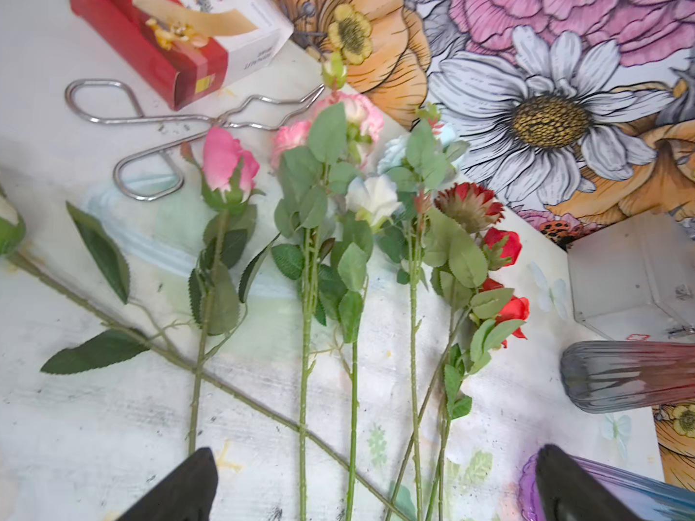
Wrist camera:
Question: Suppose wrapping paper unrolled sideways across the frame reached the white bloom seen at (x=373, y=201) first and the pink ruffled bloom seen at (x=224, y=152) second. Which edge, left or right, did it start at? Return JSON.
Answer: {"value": "right"}

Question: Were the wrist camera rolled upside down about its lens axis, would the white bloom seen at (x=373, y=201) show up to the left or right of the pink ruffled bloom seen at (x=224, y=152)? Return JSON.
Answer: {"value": "left"}

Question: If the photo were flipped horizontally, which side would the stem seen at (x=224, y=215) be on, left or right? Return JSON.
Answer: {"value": "right"}

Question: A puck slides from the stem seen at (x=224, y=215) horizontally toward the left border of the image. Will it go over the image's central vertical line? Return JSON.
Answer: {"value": "no"}

